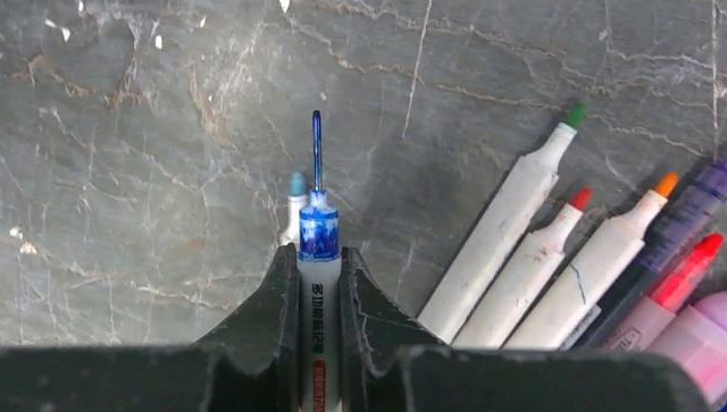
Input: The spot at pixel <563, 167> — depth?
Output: 15.2 cm
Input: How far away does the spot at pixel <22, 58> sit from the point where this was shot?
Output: 15.2 cm
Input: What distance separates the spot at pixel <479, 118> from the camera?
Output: 14.9 cm
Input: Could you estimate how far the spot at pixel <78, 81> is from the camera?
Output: 15.3 cm
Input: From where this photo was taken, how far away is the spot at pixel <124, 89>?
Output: 15.3 cm
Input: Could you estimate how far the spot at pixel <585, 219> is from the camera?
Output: 15.6 cm
